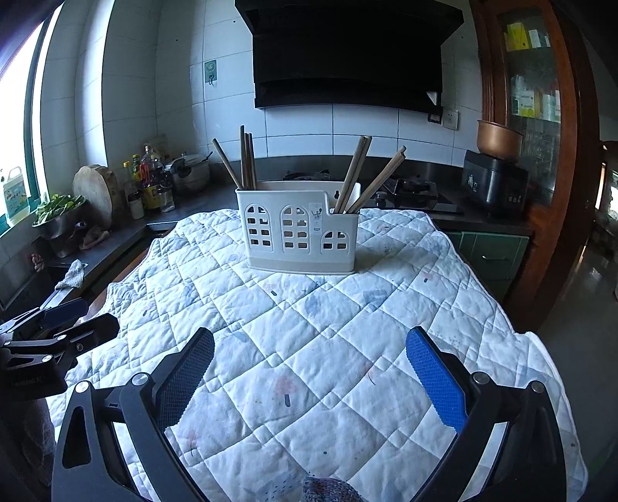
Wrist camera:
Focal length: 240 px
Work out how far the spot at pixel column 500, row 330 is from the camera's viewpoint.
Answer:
254 mm
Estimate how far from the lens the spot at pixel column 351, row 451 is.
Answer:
161 mm
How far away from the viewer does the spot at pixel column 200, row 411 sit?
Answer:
192 mm
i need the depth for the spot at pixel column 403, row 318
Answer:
303 mm
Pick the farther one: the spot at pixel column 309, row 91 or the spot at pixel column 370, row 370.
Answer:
The spot at pixel column 309, row 91
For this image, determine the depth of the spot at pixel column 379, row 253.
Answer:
454 mm
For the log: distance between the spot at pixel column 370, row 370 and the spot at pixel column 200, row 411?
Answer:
190 mm
